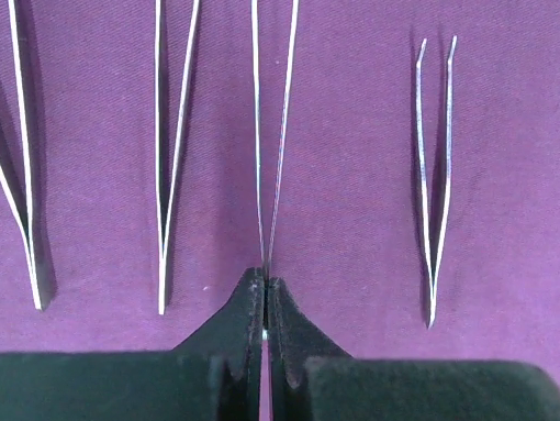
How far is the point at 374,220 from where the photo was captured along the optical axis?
151mm

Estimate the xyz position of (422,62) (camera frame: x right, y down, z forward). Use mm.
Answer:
(45, -46, 137)

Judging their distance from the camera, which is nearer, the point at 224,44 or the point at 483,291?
the point at 224,44

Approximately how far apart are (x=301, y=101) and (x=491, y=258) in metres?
0.090

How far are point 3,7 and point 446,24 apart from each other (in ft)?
0.436

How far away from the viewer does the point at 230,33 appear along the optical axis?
0.132 m

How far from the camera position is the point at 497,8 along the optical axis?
13.4cm

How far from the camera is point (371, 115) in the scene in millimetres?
141

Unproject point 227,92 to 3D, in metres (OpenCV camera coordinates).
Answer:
(-0.017, -0.037, 0.137)

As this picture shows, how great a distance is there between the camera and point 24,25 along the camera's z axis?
0.420 feet

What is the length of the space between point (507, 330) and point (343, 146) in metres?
0.099

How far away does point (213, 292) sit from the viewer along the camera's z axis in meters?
0.157

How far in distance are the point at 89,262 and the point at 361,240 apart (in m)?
0.098

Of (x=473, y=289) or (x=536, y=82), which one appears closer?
(x=536, y=82)

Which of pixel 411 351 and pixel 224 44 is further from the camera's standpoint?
pixel 411 351

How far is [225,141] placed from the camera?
0.464 ft

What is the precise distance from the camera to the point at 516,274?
0.160 metres

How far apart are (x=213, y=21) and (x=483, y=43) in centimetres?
8.4

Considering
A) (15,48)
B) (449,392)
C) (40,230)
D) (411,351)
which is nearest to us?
(449,392)

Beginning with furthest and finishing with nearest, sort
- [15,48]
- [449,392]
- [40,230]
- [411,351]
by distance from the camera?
1. [411,351]
2. [40,230]
3. [15,48]
4. [449,392]

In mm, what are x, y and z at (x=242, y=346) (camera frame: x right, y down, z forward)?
(-7, 27, 83)

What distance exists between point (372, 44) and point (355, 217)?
0.056m

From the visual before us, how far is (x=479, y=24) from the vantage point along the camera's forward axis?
0.443 ft
